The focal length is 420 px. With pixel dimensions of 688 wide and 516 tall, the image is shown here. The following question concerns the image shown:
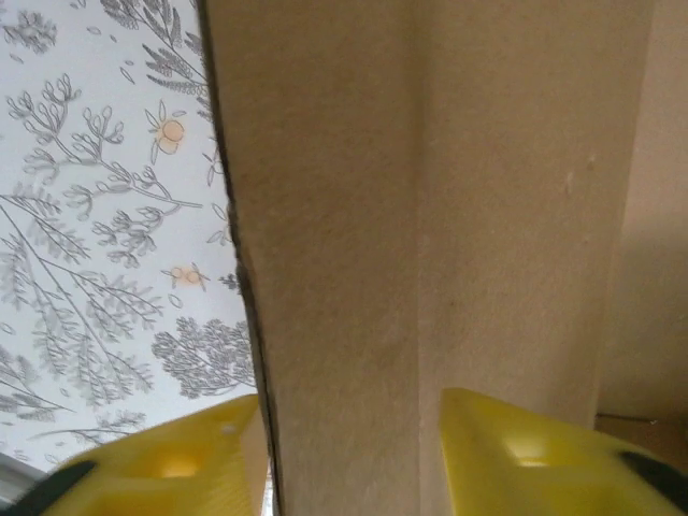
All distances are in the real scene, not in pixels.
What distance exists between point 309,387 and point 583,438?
0.149 ft

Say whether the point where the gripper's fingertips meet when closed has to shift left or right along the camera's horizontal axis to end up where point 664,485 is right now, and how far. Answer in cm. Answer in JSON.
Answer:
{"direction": "right", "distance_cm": 4.1}

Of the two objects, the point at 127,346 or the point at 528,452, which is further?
the point at 127,346

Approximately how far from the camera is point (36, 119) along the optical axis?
8.16 inches

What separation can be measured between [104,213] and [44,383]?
0.346 feet

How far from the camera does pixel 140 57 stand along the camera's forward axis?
20.9 centimetres

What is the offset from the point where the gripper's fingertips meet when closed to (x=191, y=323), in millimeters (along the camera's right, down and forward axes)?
(-92, 3, 149)

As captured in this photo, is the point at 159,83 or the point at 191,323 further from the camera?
the point at 191,323

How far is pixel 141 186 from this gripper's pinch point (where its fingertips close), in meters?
0.185

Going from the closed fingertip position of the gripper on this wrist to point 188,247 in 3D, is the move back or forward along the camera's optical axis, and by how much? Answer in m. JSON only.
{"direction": "forward", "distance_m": 0.139}

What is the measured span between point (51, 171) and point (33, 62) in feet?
0.169

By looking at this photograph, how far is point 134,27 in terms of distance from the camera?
20.5cm

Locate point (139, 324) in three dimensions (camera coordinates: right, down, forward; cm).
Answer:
(-11.9, 3.7, 23.7)

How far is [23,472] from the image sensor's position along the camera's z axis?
0.808 ft

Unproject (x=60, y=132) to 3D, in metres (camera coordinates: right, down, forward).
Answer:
(-0.146, -0.064, 0.210)

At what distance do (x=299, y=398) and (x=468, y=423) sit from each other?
0.032m

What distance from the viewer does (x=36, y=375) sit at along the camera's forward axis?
0.234 meters

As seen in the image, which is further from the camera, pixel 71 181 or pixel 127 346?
pixel 127 346

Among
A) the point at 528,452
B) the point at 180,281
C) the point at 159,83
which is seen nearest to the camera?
the point at 528,452

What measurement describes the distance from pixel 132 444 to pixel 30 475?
0.832 ft

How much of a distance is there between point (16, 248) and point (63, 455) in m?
0.131

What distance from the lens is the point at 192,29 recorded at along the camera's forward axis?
209 mm

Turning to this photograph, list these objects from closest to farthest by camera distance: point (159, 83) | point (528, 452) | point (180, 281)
point (528, 452)
point (159, 83)
point (180, 281)

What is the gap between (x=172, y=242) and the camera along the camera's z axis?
231 mm

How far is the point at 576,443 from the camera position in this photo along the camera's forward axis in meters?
0.066

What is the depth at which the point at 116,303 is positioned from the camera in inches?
9.17

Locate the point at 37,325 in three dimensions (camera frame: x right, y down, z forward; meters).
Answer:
(-0.171, 0.037, 0.228)
